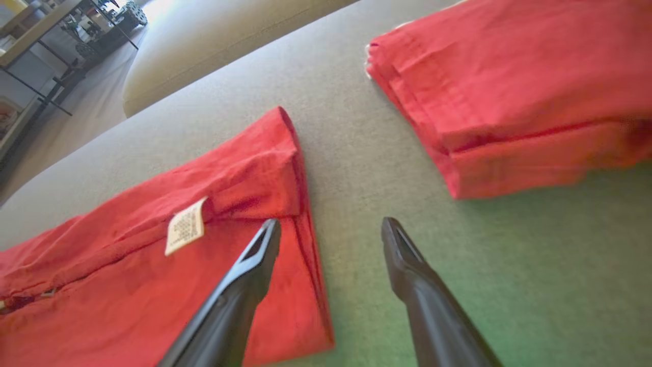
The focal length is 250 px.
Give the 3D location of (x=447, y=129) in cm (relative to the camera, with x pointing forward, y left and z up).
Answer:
(10.3, -5.0, 3.1)

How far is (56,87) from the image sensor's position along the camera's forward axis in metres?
2.044

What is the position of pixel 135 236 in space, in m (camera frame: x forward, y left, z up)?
(0.161, 0.124, -0.021)

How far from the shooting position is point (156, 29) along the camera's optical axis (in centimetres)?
60.2

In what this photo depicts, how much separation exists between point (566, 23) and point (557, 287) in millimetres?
114

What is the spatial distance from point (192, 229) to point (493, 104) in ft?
0.496

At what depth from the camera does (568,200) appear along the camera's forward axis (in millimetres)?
113

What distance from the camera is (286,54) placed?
258mm

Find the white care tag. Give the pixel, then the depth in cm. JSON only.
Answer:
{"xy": [186, 226], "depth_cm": 13.5}

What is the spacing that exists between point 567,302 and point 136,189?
26.0 cm

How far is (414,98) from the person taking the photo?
135mm

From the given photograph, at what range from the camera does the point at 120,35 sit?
2.144 meters

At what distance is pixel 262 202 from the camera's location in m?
0.145

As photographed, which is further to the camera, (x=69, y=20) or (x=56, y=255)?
(x=69, y=20)

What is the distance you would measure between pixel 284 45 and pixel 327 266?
9.91 inches

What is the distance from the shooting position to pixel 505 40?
11.2 cm

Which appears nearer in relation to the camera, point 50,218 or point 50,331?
point 50,331

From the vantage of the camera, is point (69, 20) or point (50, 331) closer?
point (50, 331)
